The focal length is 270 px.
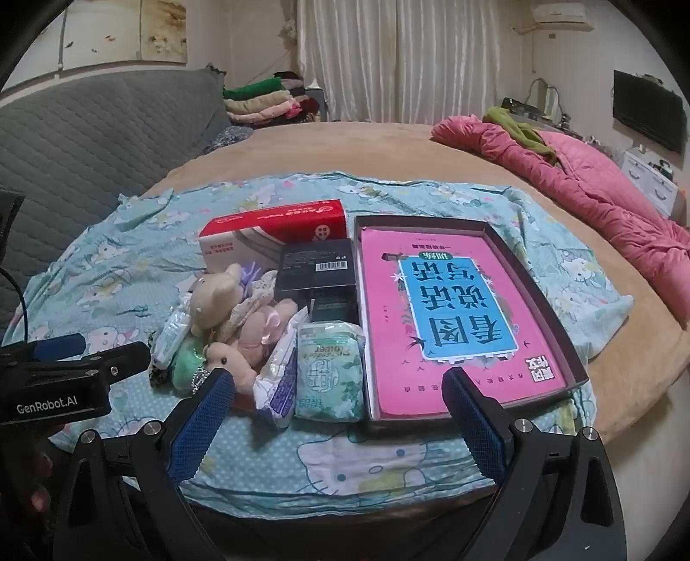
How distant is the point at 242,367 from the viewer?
0.191m

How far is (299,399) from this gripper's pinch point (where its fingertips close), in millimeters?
80

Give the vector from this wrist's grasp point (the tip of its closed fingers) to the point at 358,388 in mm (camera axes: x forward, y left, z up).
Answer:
(59, -12, -32)

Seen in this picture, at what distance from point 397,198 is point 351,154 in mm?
415

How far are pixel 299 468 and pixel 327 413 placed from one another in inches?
2.11

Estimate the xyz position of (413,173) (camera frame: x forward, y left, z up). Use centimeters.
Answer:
(65.8, -20.0, 33.5)

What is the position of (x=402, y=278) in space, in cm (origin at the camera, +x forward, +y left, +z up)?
(32.5, -7.7, 2.1)

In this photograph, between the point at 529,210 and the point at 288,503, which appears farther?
the point at 529,210

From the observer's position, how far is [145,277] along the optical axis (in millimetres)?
362

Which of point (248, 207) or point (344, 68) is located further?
point (344, 68)

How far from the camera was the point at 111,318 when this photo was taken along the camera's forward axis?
0.283 metres

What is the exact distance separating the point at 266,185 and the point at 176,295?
0.400 meters

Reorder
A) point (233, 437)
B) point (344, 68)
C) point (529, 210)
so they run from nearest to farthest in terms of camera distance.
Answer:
point (233, 437)
point (529, 210)
point (344, 68)

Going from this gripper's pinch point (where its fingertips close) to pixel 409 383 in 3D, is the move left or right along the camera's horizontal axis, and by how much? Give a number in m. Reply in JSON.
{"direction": "right", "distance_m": 0.060}

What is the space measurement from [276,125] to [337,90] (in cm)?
114.4

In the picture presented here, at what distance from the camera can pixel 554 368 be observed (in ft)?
0.694

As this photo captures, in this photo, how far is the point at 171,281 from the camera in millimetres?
349

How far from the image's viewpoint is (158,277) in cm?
35.9

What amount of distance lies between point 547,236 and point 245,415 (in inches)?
22.62

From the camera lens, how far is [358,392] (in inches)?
7.36

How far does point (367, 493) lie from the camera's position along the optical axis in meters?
0.163

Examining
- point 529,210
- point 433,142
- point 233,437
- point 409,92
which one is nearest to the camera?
point 233,437

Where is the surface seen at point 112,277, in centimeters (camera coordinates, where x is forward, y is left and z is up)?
(34.9, 41.1, 3.3)

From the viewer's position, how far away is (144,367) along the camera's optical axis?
5.13 inches

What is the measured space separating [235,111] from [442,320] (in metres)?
2.015

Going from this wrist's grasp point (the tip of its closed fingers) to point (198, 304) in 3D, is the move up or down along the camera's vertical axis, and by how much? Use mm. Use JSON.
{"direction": "up", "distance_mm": 30}

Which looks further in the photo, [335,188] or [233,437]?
[335,188]
